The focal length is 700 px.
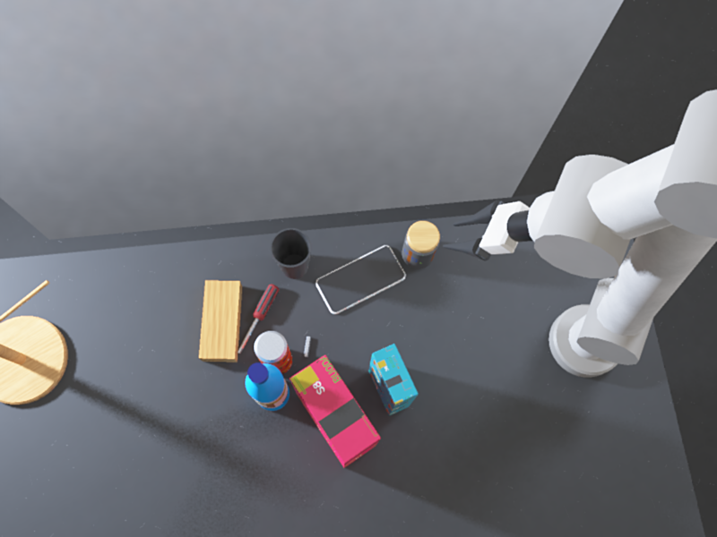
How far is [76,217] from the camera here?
200.7 cm

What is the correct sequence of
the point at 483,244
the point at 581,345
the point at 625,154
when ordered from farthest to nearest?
the point at 625,154 > the point at 581,345 > the point at 483,244

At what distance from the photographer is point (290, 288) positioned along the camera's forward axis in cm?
131.6

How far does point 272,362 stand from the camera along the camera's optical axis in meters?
1.143

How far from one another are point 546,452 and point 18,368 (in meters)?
0.945

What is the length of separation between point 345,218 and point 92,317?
1.030 metres

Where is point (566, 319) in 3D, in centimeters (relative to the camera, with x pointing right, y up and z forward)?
(37.7, -9.3, 127.2)

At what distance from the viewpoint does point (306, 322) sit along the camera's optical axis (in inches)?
51.05

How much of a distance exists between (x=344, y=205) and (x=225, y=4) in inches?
38.20

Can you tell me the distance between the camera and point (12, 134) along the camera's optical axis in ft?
5.093

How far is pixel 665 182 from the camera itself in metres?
0.660

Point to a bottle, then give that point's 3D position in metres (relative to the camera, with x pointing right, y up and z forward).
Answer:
(267, 386), at (-0.140, -0.181, 1.080)

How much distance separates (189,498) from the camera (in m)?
1.199

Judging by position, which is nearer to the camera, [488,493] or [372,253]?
[488,493]

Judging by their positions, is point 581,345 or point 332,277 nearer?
point 581,345

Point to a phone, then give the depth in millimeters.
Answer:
(360,279), 1315 millimeters

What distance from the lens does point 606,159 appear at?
2.567 ft

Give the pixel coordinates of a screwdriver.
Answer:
[262, 310]

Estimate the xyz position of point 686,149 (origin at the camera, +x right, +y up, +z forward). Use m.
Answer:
(0.304, 0.110, 0.653)

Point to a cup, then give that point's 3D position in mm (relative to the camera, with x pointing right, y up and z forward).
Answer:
(291, 251), at (-125, 31, 1321)

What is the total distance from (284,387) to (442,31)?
2.443 ft
